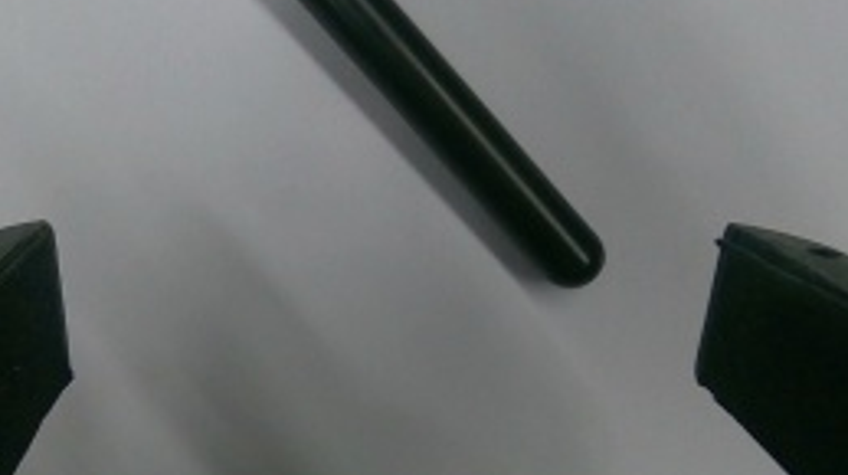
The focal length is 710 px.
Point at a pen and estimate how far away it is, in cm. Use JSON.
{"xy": [505, 178], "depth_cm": 12.2}
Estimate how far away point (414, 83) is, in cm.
11.9
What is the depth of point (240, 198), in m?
0.130
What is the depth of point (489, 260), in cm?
13.5
